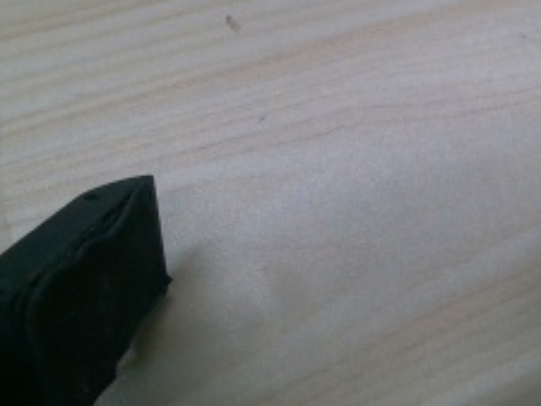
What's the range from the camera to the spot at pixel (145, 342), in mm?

Somewhere near 102 mm.

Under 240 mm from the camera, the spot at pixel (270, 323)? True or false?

True

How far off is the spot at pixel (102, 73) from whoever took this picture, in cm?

Somewhere near 12.8 cm.

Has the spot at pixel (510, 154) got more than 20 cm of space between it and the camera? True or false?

False

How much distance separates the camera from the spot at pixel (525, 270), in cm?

The camera is 9.5 cm from the spot at pixel (525, 270).

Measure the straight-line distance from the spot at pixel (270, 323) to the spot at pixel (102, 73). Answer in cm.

I get 7.2 cm.

